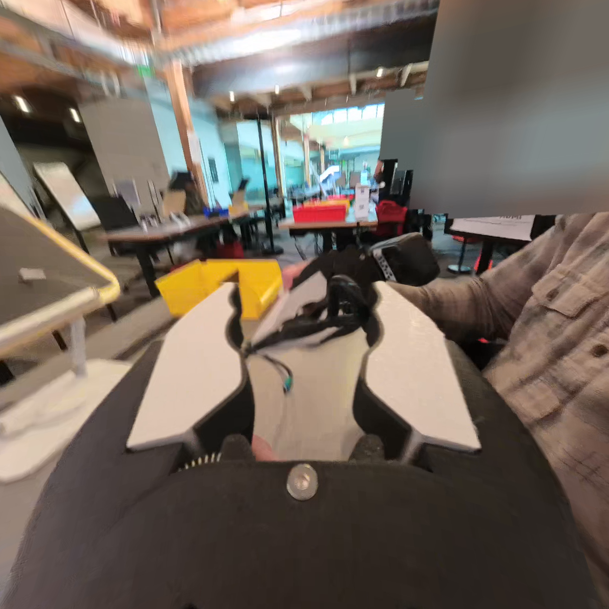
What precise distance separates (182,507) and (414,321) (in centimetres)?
8.7

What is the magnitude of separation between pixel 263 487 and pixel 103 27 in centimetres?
586.9

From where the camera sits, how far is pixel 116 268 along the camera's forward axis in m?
4.114

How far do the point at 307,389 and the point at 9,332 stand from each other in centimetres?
41.5

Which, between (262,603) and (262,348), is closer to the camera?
(262,603)

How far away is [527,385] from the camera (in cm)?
26.1

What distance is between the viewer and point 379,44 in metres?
3.339

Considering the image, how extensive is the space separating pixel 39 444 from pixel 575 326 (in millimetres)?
684

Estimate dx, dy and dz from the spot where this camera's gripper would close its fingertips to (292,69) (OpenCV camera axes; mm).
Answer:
(-176, -3377, 3543)

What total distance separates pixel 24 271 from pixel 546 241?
2.471ft

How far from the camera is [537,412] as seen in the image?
233 mm

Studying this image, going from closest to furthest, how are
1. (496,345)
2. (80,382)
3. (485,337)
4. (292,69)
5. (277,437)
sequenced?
(277,437) < (485,337) < (496,345) < (80,382) < (292,69)

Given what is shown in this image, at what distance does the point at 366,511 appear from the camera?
0.045 m

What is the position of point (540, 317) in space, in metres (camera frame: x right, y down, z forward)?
(0.271, 0.015, 0.294)

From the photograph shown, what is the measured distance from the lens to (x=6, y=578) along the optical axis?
24.6 centimetres

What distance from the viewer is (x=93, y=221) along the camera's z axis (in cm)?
157.9

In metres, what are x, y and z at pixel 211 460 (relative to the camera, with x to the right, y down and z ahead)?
(-0.025, 0.042, 0.068)

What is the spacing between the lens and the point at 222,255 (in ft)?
12.332

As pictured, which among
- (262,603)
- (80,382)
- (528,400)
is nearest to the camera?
(262,603)

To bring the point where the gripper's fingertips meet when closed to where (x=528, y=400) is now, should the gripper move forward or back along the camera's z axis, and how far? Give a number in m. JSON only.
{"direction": "forward", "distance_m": 0.106}

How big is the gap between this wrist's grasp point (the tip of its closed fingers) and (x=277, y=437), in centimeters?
30.2

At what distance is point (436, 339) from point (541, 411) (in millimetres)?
235

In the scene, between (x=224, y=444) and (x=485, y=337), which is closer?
(x=224, y=444)

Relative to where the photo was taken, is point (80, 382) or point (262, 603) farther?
point (80, 382)

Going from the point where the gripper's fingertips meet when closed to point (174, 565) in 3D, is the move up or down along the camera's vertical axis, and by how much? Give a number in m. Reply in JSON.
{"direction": "down", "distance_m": 0.051}

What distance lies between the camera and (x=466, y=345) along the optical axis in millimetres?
470

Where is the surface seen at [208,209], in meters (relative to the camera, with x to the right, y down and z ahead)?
(-1.227, -1.219, 3.279)
